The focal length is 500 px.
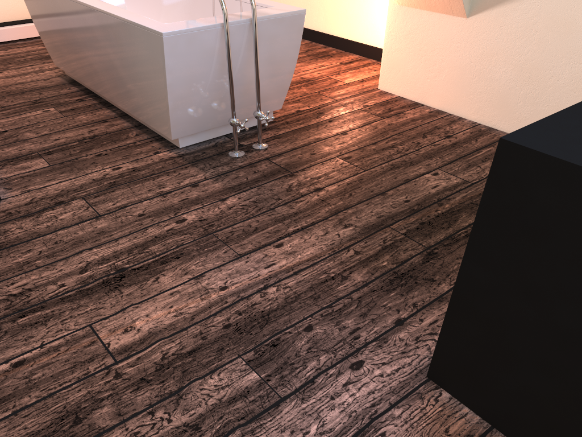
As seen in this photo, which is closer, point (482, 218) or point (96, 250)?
point (482, 218)

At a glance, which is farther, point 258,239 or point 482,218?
point 258,239

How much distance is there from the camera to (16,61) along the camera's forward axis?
162 inches

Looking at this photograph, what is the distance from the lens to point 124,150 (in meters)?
2.74

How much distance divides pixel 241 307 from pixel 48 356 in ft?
2.02

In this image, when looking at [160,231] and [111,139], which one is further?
[111,139]

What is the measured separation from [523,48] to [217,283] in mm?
2088

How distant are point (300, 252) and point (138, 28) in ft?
4.27

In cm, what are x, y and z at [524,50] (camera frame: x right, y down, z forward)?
(124, -100, 268)

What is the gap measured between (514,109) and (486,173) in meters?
0.59

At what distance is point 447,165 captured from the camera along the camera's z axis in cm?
259

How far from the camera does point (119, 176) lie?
249 centimetres

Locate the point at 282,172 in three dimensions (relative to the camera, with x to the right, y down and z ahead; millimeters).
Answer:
(-44, -335, 2537)

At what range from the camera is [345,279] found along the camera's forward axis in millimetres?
1851

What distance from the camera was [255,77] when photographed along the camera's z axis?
8.31 feet

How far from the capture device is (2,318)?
5.53 feet

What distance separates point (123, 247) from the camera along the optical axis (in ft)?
6.60

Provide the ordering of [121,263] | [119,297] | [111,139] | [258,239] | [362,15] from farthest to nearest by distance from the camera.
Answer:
[362,15] > [111,139] > [258,239] > [121,263] > [119,297]

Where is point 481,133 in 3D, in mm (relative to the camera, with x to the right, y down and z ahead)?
(1107, -612, 2934)

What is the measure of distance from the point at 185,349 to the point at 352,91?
8.25 feet

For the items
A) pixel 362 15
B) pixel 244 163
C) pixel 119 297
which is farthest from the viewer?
pixel 362 15

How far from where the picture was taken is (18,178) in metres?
2.48

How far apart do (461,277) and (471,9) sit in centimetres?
221
